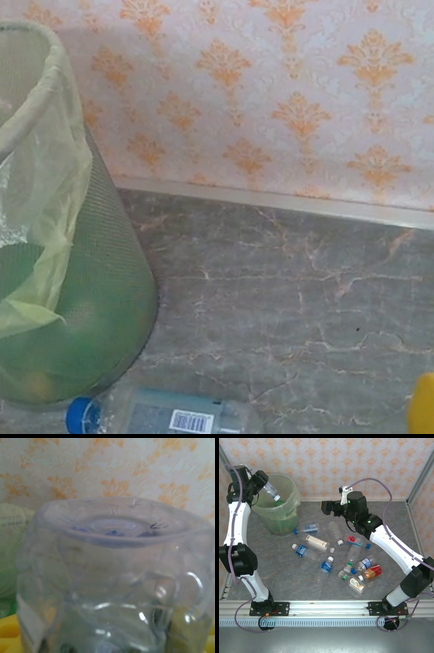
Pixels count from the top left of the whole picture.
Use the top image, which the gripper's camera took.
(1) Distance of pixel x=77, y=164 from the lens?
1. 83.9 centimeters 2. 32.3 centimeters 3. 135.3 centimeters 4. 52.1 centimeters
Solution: 2. 32.3 centimeters
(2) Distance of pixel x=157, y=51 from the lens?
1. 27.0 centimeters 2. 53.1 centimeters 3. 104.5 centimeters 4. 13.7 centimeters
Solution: 2. 53.1 centimeters
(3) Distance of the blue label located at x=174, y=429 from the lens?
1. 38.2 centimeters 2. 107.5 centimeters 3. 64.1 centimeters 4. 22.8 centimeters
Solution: 1. 38.2 centimeters
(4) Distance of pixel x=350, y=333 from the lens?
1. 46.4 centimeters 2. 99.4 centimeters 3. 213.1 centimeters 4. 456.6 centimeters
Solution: 1. 46.4 centimeters
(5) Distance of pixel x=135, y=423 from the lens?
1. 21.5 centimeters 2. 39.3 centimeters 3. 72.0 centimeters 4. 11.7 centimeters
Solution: 2. 39.3 centimeters
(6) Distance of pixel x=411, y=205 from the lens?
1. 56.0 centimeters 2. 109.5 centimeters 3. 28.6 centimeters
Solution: 1. 56.0 centimeters
